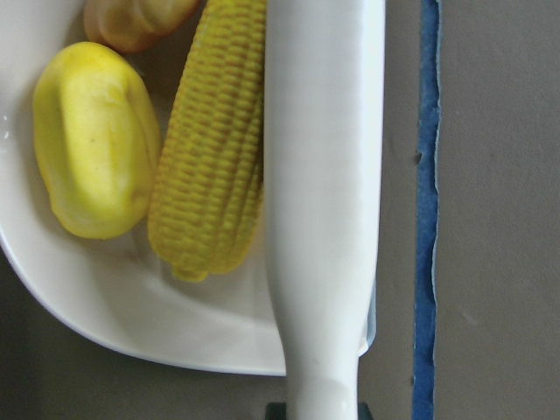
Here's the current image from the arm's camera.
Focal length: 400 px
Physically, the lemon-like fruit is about 8.8 cm in length.
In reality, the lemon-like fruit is 5.7 cm wide.
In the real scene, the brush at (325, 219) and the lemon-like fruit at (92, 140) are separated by 12.1 cm, point to point.
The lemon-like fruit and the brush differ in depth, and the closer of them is the brush.
